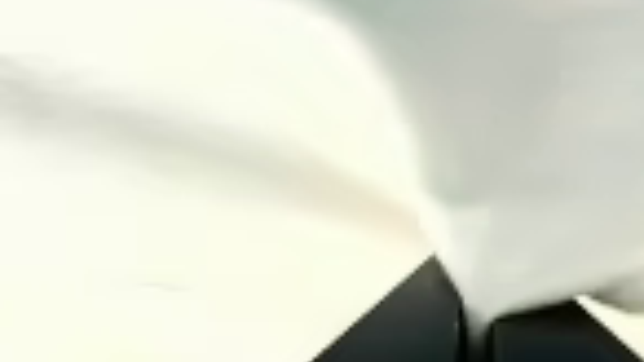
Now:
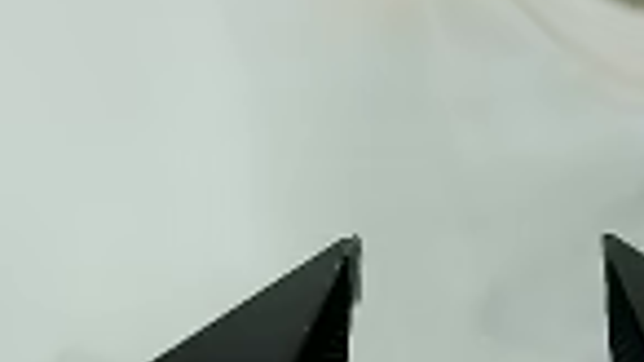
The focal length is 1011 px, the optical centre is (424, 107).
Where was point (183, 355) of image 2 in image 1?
on the gripper
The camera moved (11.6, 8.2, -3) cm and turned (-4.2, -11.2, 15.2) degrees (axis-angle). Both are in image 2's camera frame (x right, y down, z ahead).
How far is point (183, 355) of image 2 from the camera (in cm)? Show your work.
In image 1: it moves with the camera, so can't triangulate
Depth ≈ 12.1 cm
